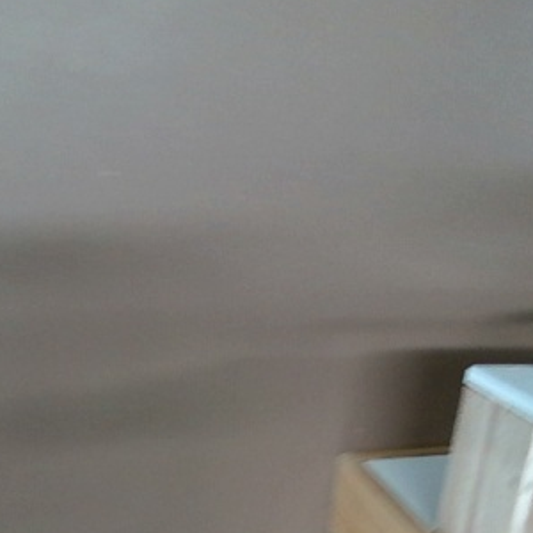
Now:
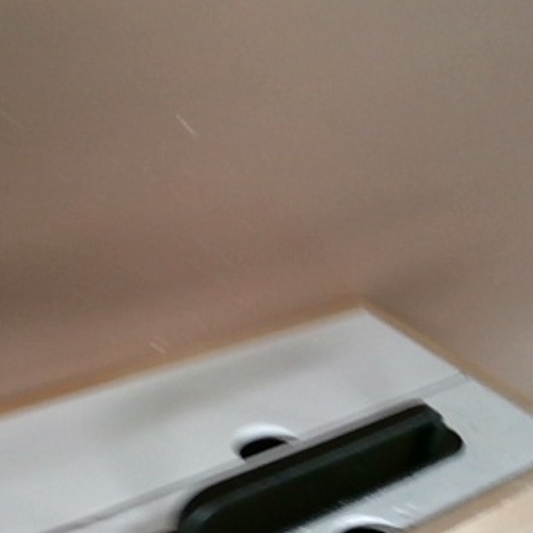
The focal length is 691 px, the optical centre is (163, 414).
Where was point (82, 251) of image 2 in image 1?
[491, 342]
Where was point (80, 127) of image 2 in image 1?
[514, 252]
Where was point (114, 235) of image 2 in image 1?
[516, 335]
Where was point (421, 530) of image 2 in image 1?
out of view
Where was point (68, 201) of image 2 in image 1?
[491, 303]
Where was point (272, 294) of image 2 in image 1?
out of view
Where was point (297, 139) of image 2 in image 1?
out of view
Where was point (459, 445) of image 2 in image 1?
out of view
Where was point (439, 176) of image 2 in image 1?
out of view
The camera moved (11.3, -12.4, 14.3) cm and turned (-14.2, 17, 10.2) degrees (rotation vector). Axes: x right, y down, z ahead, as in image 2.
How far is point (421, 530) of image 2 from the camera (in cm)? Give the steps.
In image 1: out of view, so can't triangulate
Depth ≈ 34.1 cm
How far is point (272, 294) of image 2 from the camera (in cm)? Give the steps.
In image 1: out of view, so can't triangulate
Depth ≈ 49.4 cm
